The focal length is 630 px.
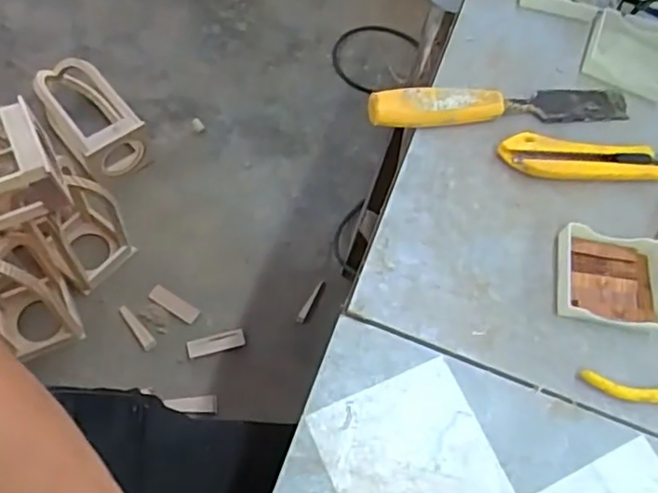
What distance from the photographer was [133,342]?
1.108 m

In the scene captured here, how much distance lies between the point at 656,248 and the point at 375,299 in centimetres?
22.0

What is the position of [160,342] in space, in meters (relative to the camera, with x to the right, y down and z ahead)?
(-0.298, 0.170, 1.111)

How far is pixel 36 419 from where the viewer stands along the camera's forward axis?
0.266 metres

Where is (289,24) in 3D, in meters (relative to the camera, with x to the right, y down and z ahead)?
(-0.093, -0.525, 1.487)

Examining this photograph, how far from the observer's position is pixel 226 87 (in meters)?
1.373

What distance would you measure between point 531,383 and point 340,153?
97.7 centimetres

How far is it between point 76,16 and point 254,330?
83.8 cm

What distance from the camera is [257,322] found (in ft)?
3.806

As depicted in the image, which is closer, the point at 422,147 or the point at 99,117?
the point at 422,147

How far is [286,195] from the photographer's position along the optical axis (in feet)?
4.199

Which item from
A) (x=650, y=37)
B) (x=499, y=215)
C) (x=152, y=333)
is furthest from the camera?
(x=152, y=333)

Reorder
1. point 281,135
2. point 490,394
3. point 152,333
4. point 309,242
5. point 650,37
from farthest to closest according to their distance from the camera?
point 281,135, point 309,242, point 152,333, point 650,37, point 490,394

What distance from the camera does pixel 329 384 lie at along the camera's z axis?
0.419 m

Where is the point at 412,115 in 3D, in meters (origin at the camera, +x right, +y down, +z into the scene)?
(0.067, -0.105, 0.503)

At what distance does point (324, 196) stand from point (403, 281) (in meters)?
0.859

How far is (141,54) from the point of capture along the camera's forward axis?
4.585 feet

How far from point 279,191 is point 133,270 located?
326 mm

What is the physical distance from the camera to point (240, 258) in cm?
121.9

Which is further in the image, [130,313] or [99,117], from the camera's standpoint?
[99,117]

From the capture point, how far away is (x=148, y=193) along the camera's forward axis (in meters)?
1.239

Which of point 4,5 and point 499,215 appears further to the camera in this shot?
point 4,5

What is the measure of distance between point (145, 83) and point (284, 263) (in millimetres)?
505
